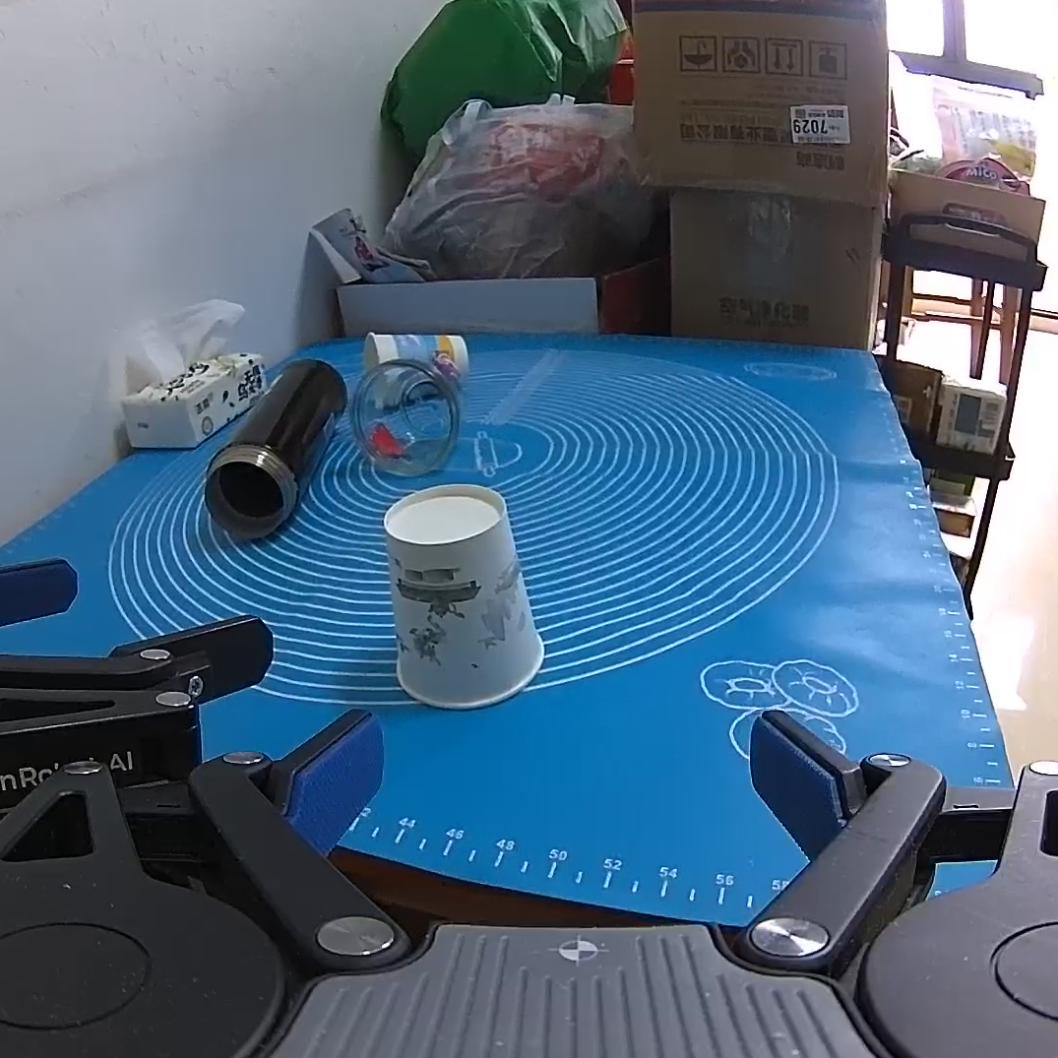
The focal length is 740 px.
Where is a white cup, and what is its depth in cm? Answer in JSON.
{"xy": [468, 646], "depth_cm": 29.8}
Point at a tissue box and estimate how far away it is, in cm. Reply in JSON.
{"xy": [184, 410], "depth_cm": 57.8}
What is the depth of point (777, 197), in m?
0.727
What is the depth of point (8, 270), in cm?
44.1
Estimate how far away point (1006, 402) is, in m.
0.776
